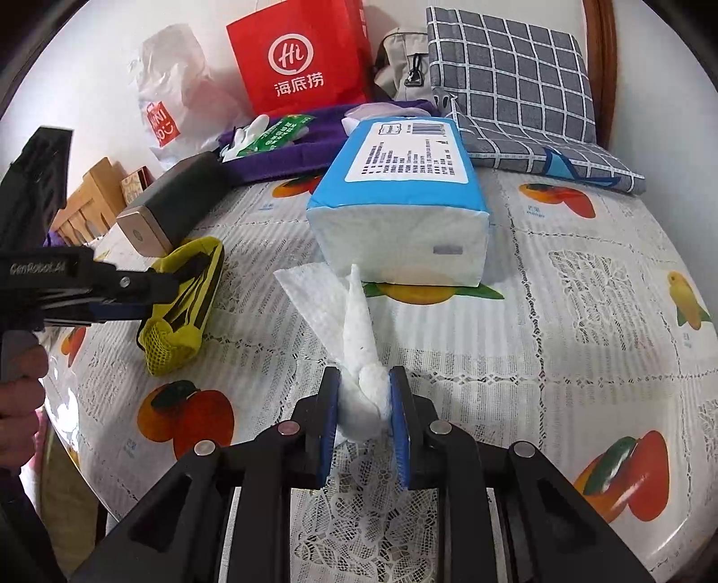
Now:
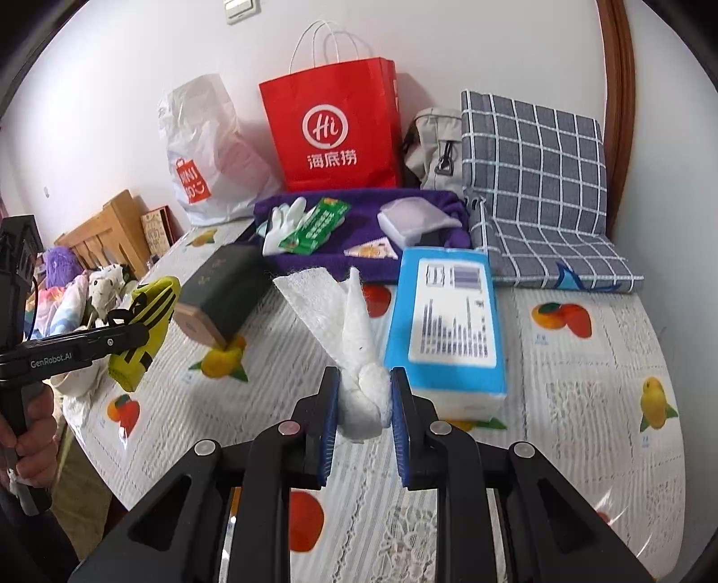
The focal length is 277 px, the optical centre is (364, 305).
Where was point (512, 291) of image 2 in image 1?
[493, 172]
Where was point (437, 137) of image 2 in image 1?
[405, 53]
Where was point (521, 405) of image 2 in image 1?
[520, 274]
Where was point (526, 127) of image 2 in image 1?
[496, 36]
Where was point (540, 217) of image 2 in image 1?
[520, 118]
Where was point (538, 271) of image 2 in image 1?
[521, 151]
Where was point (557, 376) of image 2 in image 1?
[562, 246]
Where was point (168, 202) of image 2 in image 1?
[146, 161]
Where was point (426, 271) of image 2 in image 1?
[379, 128]
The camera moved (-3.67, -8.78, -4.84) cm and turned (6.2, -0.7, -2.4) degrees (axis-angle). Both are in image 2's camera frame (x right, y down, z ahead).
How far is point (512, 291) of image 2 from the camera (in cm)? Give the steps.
Same point in image 1: (493, 172)
Lens distortion: too large to triangulate
Depth ≈ 29.7 cm
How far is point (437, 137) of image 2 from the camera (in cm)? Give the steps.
Same point in image 1: (405, 53)
Lens distortion: too large to triangulate
Depth ≈ 40.2 cm
